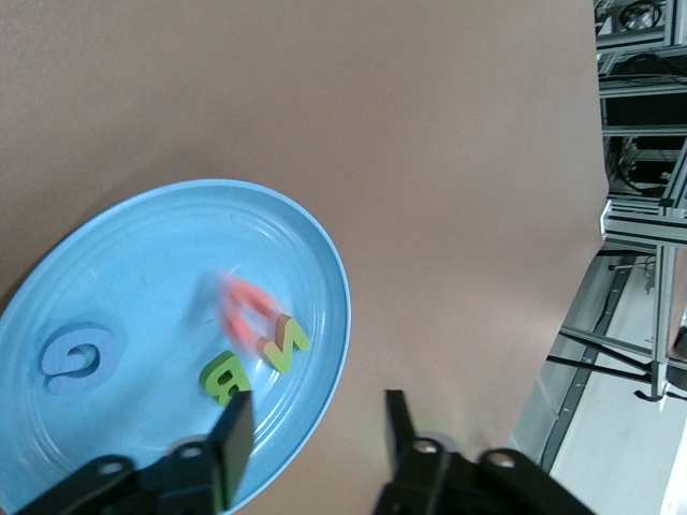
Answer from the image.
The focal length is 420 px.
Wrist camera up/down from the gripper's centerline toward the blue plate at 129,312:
Up
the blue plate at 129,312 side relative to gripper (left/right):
Left
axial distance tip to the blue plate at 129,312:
4.6 cm
